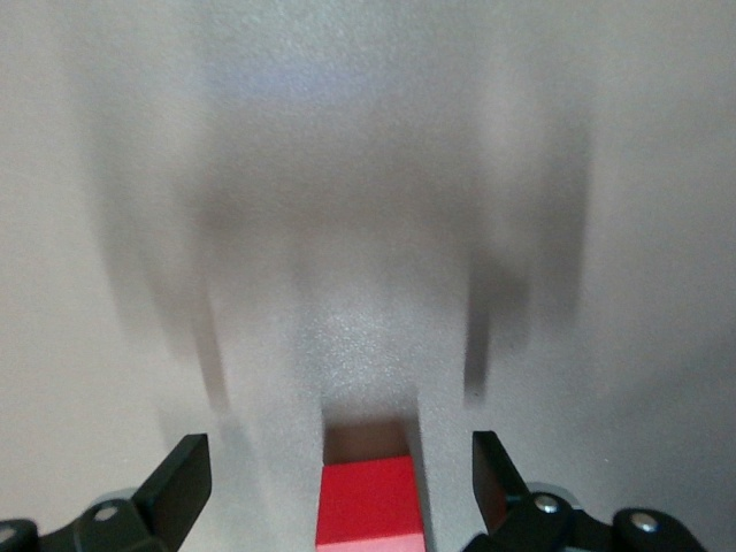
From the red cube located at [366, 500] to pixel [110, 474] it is 0.104 m.
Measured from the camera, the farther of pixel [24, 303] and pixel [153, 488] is pixel [24, 303].
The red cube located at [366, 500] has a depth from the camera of 0.150 m.
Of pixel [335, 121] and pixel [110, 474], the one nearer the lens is pixel [335, 121].
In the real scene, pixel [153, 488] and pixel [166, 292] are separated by 0.061 m, point to point.
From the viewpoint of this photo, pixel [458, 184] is 0.137 m away.
